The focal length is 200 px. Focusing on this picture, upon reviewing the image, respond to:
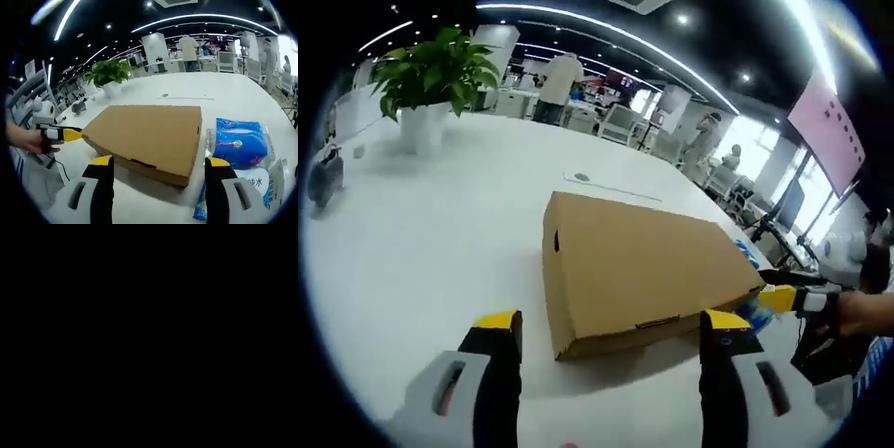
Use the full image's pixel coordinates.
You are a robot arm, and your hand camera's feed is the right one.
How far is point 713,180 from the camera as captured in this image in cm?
338.1

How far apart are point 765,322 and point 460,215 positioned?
53.8cm

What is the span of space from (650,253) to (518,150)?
48.2 cm

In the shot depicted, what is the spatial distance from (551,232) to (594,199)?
61 mm

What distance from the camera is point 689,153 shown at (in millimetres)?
3104

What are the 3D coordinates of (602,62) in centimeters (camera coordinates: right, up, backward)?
(-15.9, 537.6, -480.3)

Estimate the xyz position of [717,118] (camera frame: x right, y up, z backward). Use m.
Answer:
(1.923, 1.894, -2.681)

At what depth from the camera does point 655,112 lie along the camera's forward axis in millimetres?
3128

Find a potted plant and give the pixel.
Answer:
(429, 79)

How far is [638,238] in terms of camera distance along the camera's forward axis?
0.19 m

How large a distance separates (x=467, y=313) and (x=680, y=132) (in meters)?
7.02

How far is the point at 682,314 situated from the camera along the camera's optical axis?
13.5cm

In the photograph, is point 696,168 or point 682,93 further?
point 682,93

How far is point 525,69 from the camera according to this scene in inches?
161.13

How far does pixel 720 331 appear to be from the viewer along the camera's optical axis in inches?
3.20

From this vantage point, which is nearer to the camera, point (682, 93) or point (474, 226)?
point (474, 226)

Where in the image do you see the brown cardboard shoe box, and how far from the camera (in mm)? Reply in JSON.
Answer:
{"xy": [642, 266], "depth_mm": 163}

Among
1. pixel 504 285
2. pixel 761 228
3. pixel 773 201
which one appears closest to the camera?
pixel 504 285

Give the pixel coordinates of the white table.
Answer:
(438, 233)

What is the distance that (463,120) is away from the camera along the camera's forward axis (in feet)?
1.84
